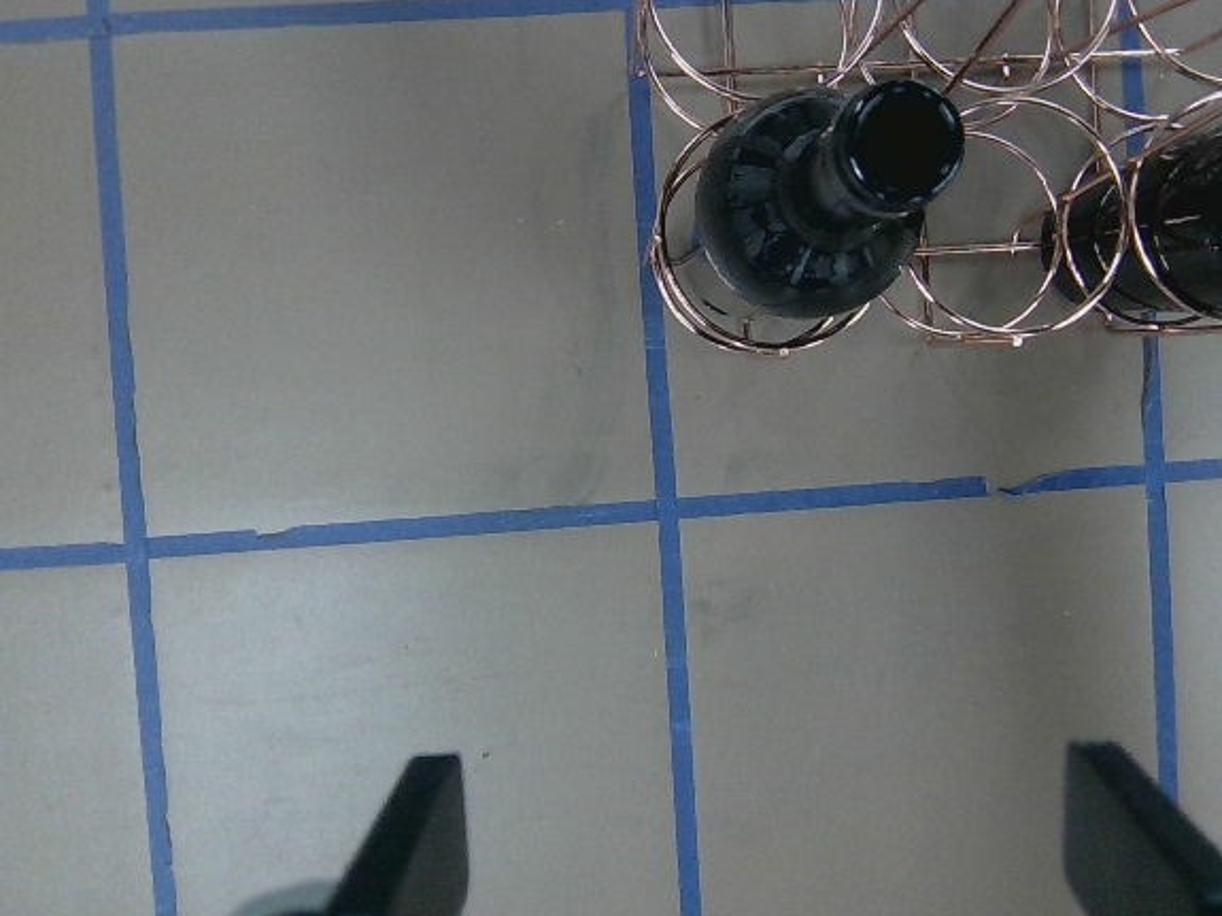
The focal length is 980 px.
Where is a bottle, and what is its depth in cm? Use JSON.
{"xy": [804, 202], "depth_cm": 26.5}
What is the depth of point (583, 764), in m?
0.467
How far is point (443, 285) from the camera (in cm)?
45.6
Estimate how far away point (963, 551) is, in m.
0.474
